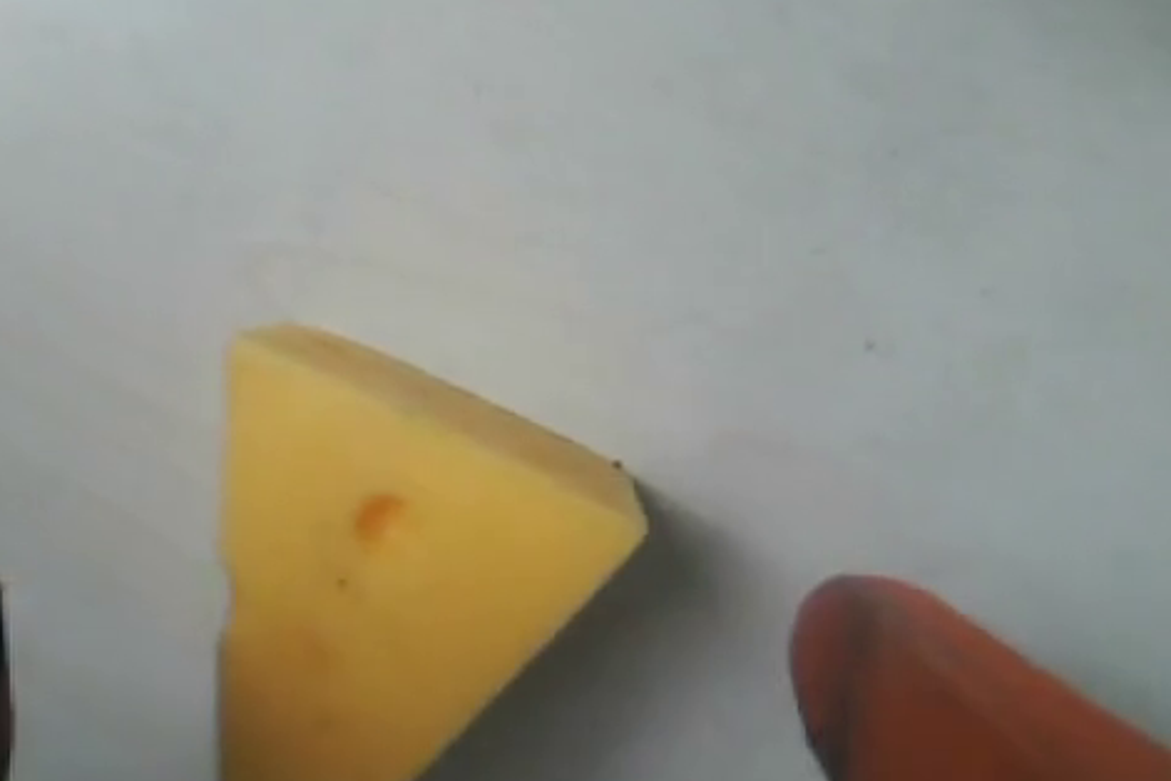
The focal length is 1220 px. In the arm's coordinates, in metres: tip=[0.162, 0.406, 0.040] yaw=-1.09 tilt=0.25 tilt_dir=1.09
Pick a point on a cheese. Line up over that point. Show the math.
Cheese: pixel (364, 690)
Spot straight below the gripper: (445, 602)
Error right in the picture ≈ -0.009 m
Error up in the picture ≈ -0.011 m
Picture right, in the arm's axes = (cos(yaw), sin(yaw)) = (cos(-1.09), sin(-1.09)) = (0.462, -0.887)
Picture up, in the arm's axes = (-sin(yaw), cos(yaw)) = (0.887, 0.462)
Move = error right · picture right + error up · picture up = -0.009 · (0.462, -0.887) + (-0.011) · (0.887, 0.462) = (-0.014, 0.003) m
Goal = tip + move = (0.162, 0.406) + (-0.014, 0.003) = (0.148, 0.409) m
Length of the move = √((-0.014)² + 0.003²) = 0.014 m
Already lined up (within 0.02 m)? 0.014 < 0.02, so yes
